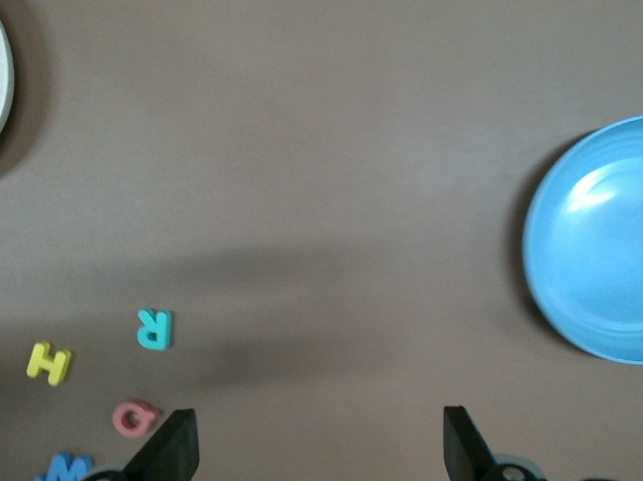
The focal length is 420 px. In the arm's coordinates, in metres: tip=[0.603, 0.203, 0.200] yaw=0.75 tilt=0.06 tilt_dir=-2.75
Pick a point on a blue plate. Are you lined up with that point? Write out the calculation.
Blue plate: pixel (607, 243)
Going straight down, the gripper lands at: (347, 307)
Error right in the picture ≈ 0.219 m
Error up in the picture ≈ 0.053 m
Picture right, in the arm's axes = (cos(yaw), sin(yaw)) = (cos(0.75), sin(0.75)) = (0.732, 0.682)
Picture up, in the arm's axes = (-sin(yaw), cos(yaw)) = (-0.682, 0.732)
Move = error right × picture right + error up × picture up = 0.219 × (0.732, 0.682) + 0.053 × (-0.682, 0.732) = (0.124, 0.188) m
New position = tip + move = (0.603, 0.203) + (0.124, 0.188) = (0.727, 0.391) m
Length of the move = √(0.124² + 0.188²) = 0.225 m
Lined up (within 0.02 m)? 0.225 ≥ 0.02, so no
